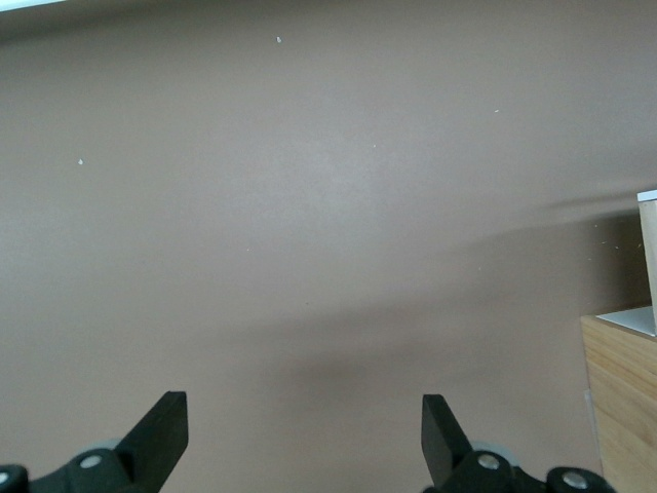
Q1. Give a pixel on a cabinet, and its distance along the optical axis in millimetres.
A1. (621, 402), 489 mm

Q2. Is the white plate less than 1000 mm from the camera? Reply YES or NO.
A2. This image doesn't seem to have a white plate in it.

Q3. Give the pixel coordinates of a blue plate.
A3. I can't see the blue plate here.

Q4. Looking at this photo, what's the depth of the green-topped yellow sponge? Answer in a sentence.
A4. I don't see a green-topped yellow sponge.

